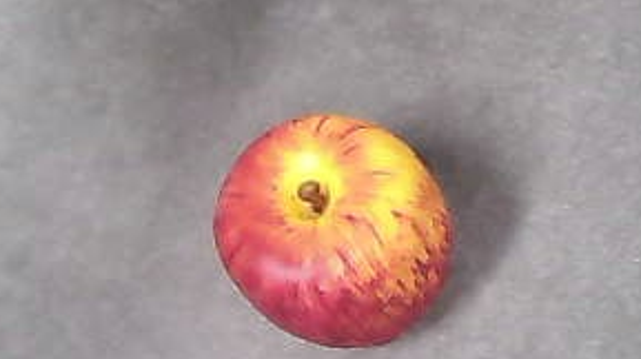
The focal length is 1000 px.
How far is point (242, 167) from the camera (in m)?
0.316
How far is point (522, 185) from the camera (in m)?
0.343
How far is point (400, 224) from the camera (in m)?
0.288
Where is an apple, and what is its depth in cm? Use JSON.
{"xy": [333, 224], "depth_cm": 29.3}
